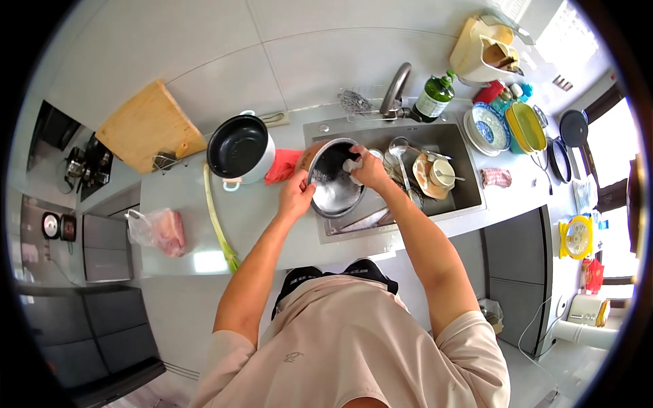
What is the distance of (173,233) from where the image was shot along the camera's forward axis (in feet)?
2.102

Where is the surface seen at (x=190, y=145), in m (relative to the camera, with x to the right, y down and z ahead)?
(-0.508, -0.229, 0.642)

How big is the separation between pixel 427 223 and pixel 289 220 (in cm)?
28.9

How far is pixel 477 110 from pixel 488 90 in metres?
0.132

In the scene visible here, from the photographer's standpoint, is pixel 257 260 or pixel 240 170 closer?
pixel 257 260

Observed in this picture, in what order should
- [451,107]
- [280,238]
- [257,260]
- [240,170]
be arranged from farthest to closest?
[451,107]
[240,170]
[280,238]
[257,260]

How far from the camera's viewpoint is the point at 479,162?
30.33 inches

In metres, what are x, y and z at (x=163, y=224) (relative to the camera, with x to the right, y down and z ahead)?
(-0.617, 0.072, 0.616)

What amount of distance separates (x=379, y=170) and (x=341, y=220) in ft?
1.376

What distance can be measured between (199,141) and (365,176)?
60.0cm

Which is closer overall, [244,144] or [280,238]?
[280,238]

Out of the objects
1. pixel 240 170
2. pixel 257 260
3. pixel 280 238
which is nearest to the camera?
pixel 257 260

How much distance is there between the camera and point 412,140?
0.911 meters

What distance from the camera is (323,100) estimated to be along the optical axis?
0.735m

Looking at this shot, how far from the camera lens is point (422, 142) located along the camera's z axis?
91.4 cm

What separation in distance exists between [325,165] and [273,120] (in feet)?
0.940

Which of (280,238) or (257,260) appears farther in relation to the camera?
(280,238)

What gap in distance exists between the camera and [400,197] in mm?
430

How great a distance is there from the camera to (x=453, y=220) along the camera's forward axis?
0.654 meters

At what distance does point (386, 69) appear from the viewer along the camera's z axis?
658 mm

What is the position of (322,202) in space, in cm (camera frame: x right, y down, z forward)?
(-1.0, -1.1, 65.6)

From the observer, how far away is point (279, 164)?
69.0 centimetres

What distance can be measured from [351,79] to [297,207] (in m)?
0.550
